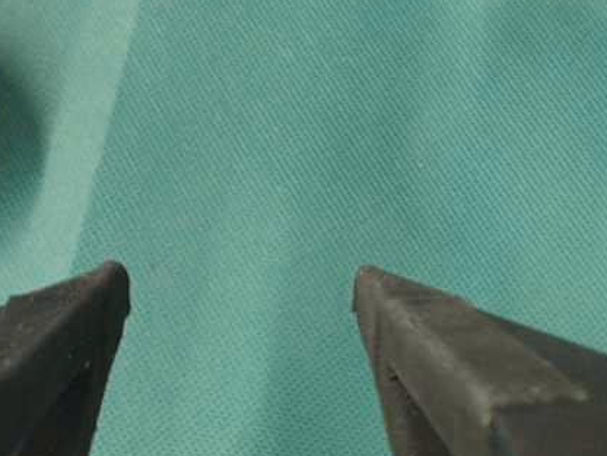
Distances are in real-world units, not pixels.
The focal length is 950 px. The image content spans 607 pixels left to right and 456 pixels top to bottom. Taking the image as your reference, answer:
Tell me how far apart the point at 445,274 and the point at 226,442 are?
63mm

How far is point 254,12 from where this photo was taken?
0.773 ft

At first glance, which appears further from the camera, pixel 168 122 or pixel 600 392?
pixel 168 122

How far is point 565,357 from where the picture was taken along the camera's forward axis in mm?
104

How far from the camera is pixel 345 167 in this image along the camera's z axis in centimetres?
22.7

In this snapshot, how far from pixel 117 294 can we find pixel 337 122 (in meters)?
0.098

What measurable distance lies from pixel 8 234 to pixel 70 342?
105 millimetres

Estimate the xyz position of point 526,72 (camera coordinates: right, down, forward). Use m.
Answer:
(0.055, -0.038, 0.237)

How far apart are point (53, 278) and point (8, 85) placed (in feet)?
0.161

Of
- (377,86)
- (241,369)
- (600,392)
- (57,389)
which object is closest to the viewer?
(600,392)

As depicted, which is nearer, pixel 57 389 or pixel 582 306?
pixel 57 389

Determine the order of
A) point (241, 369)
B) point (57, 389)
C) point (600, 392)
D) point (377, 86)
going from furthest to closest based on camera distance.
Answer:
1. point (377, 86)
2. point (241, 369)
3. point (57, 389)
4. point (600, 392)

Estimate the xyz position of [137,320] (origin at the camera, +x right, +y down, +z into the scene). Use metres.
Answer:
(-0.037, 0.021, 0.213)

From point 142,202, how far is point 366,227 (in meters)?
0.053

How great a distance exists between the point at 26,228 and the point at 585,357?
147mm

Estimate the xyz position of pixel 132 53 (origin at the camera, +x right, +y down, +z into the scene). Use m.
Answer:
(-0.042, -0.042, 0.230)

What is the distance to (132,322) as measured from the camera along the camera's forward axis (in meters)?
0.213

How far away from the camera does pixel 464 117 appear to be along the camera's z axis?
0.232 meters

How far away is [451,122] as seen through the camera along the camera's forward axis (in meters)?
0.232

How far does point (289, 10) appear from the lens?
0.236 m

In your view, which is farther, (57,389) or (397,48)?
(397,48)

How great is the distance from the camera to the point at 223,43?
0.763 ft

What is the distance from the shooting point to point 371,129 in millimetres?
230
